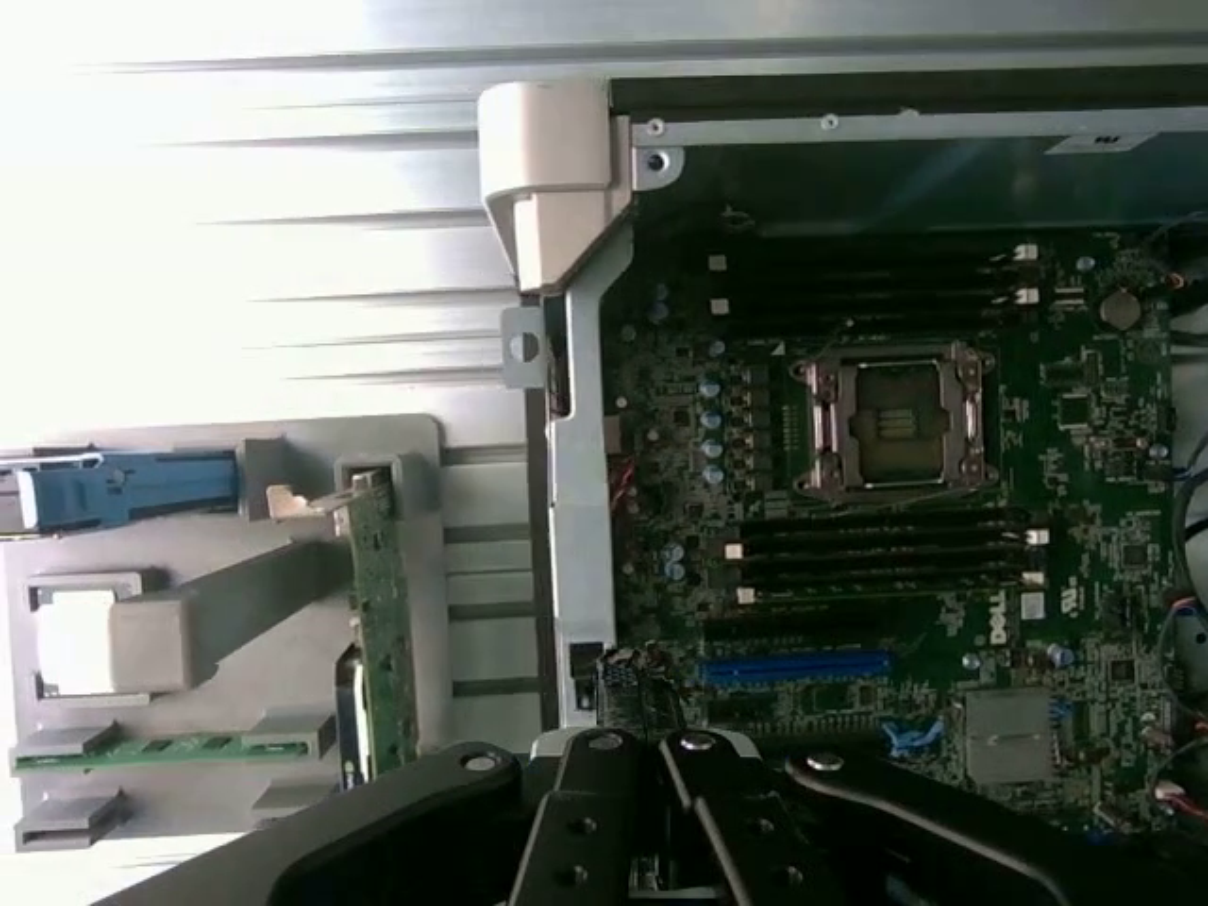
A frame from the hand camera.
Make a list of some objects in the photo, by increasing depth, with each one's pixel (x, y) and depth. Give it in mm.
1. blue plastic component: [83, 489]; 223 mm
2. green circuit board: [380, 601]; 316 mm
3. green circuit board: [116, 752]; 352 mm
4. blue plastic component: [903, 742]; 356 mm
5. green circuit board: [912, 503]; 363 mm
6. blue plastic component: [825, 665]; 363 mm

